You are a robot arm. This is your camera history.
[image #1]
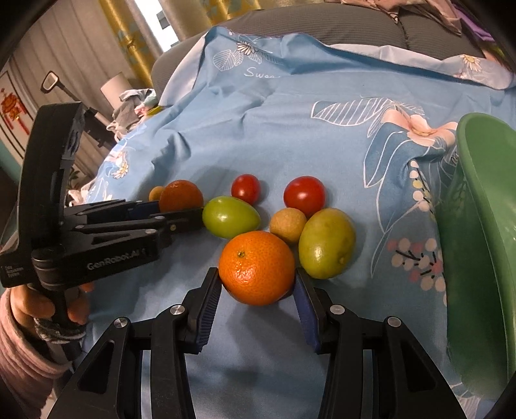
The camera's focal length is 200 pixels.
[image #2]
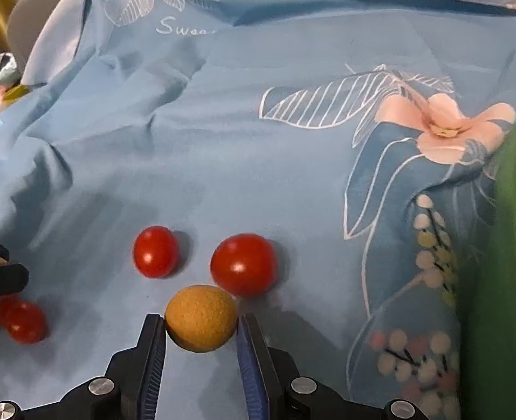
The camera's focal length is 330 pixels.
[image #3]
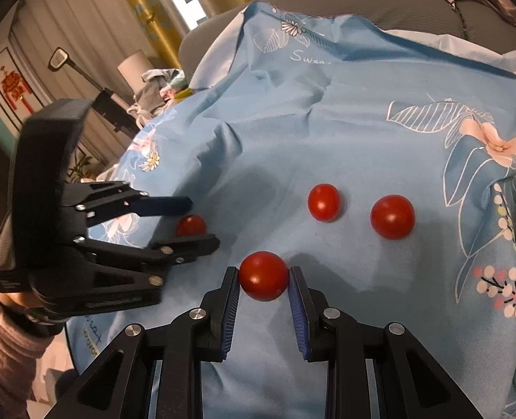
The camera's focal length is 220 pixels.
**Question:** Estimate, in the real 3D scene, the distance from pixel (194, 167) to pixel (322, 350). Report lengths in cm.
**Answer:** 21.1

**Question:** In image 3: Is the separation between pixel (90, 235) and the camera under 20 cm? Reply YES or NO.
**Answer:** NO.

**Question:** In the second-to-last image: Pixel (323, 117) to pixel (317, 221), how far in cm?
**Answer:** 7.5

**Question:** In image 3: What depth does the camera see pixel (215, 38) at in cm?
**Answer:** 44.0

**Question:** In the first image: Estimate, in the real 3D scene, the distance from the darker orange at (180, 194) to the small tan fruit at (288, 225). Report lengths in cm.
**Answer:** 9.4

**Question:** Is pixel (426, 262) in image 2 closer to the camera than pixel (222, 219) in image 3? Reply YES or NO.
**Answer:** YES.

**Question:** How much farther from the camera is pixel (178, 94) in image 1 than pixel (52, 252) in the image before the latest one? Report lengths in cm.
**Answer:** 27.2

